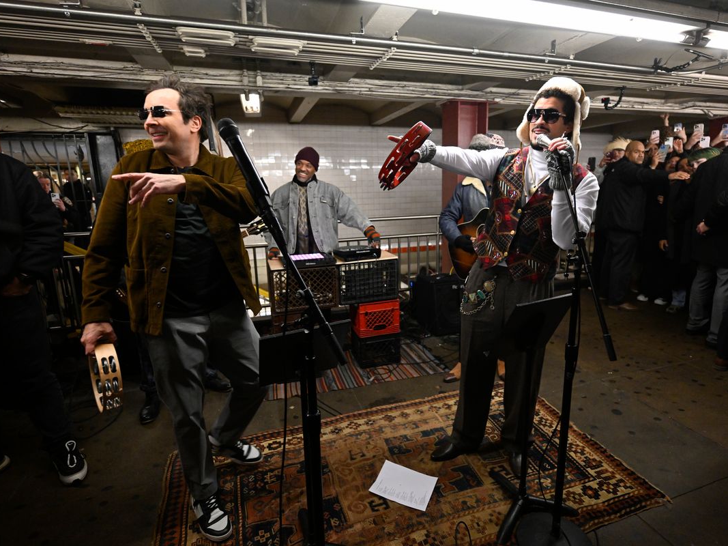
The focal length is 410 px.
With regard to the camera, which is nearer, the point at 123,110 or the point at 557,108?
the point at 557,108

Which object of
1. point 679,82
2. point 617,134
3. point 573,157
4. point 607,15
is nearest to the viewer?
point 573,157

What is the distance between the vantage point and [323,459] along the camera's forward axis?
248cm

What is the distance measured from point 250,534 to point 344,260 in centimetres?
220

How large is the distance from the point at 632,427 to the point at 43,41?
587cm

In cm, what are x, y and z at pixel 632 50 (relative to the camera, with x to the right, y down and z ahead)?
(327, -271, 479)

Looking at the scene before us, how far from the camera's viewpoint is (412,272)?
331 inches

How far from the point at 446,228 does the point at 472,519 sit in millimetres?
2300

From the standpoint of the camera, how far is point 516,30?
13.3 feet

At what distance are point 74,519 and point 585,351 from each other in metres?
4.16

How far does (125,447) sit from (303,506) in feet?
4.58

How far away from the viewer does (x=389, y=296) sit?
3767 mm

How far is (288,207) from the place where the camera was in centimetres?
403

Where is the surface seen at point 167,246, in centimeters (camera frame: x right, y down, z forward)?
(-82, -11, 174)

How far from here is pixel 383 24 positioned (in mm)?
3462

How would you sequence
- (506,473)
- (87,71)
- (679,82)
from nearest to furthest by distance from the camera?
(506,473) → (87,71) → (679,82)

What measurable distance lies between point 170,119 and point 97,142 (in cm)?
537

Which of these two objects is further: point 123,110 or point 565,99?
point 123,110

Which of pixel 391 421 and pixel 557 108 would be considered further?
pixel 391 421

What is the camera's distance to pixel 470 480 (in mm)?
2250

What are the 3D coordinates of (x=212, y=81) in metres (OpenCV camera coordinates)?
(-1.60, -2.03, 4.36)

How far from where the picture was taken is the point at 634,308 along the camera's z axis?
16.7 ft

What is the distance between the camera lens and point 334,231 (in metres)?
4.27
